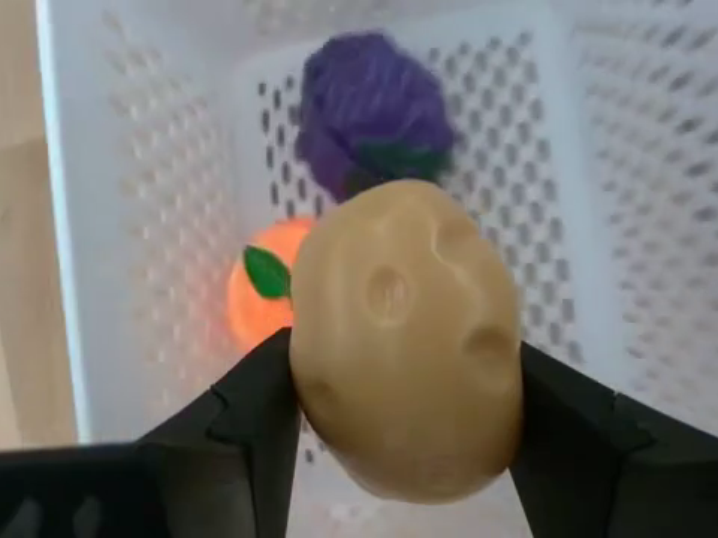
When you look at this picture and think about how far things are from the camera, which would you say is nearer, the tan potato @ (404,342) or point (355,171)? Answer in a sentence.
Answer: Between the tan potato @ (404,342) and point (355,171), the one more in the foreground is the tan potato @ (404,342).
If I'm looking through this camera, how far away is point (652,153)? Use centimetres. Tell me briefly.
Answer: Along the camera's viewing axis, point (652,153) is 13.1 centimetres out.
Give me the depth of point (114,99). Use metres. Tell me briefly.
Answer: Measured from the camera, point (114,99) is 0.120 metres away.
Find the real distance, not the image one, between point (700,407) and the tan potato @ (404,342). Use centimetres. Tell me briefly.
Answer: Point (700,407) and the tan potato @ (404,342) are 10.0 centimetres apart.
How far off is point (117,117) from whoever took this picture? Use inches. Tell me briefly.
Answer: The camera is separated from point (117,117) by 4.8 inches.
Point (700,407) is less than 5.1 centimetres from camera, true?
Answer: No.
